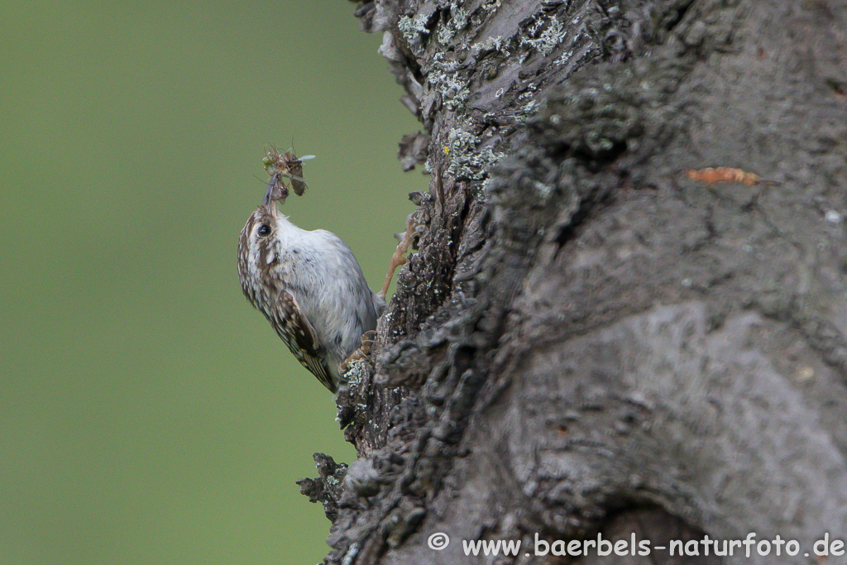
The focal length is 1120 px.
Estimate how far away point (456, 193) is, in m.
0.257
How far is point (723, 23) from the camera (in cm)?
20.9
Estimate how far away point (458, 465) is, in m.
0.215
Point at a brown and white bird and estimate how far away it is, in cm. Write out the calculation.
Pixel: (306, 289)
Opposite edges: (255, 210), (350, 356)
Span in the image = sqrt((350 - 255)^2 + (356 - 210)^2) = 174 px
True span ≈ 5.8 cm
Distance from the camera = focal length * true span / span in the image = 1120 * 5.8 / 174 = 37.3 cm
